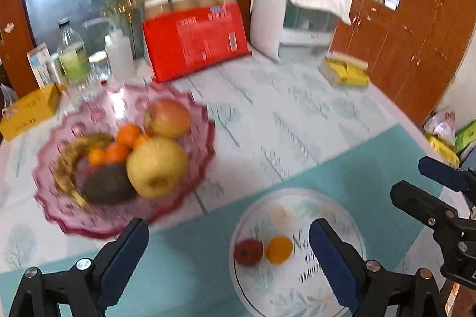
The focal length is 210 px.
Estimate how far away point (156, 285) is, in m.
0.214
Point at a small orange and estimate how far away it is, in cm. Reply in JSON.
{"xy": [279, 250], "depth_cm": 22.8}
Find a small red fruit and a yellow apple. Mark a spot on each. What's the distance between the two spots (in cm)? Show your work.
Small red fruit: pixel (248, 251), depth ~ 22.5 cm
Yellow apple: pixel (156, 167), depth ~ 21.2 cm
Offset in the image plane ~ 13.6 cm
Depth offset = 22.5 - 21.2 = 1.3 cm
Straight-line distance = sqrt(offset in the image plane**2 + depth offset**2) = sqrt(13.6**2 + 1.3**2) = 13.7 cm
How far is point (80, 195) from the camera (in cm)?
22.9
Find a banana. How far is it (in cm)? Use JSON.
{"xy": [65, 167], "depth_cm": 23.4}
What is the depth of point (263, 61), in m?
0.561
